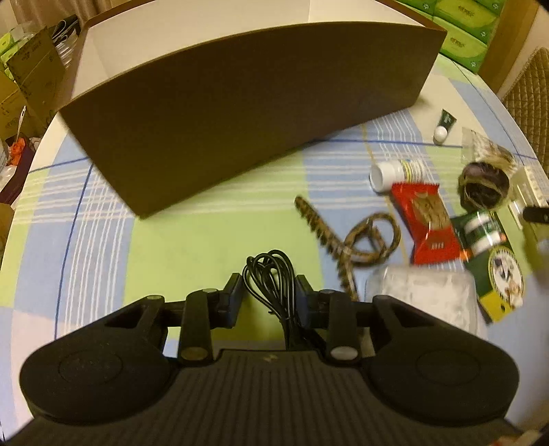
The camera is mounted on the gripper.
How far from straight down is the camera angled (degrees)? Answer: 26°.
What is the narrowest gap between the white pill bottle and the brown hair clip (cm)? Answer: 3.2 cm.
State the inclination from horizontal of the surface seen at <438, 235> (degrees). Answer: 34°.
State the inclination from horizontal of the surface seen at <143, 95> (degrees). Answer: 90°.
